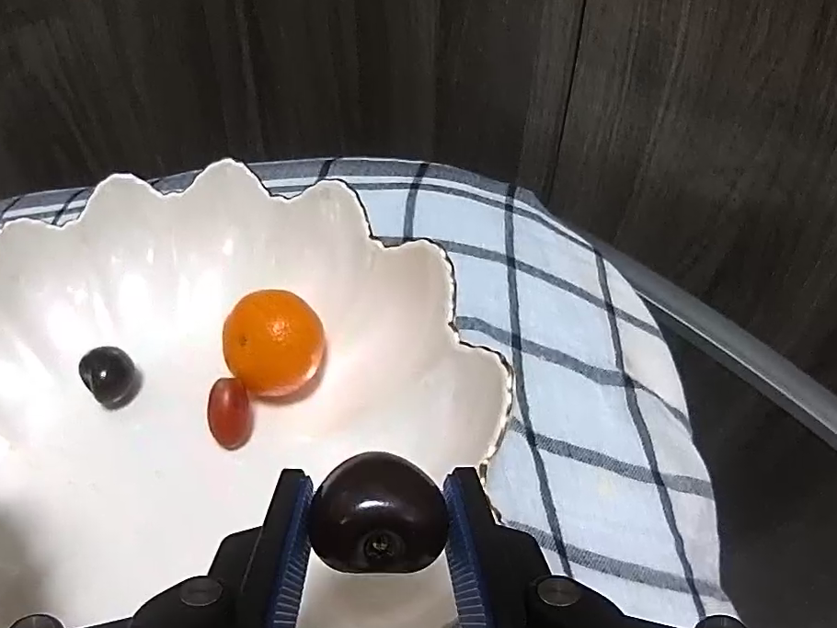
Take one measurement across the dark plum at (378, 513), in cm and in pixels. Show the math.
Physical size ~ 2.4 cm
Opposite edges: (378, 451), (378, 573)
Size in pixels = 573 - 451 = 122 px
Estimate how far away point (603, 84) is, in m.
0.319
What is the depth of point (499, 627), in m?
0.068
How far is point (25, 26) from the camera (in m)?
0.376
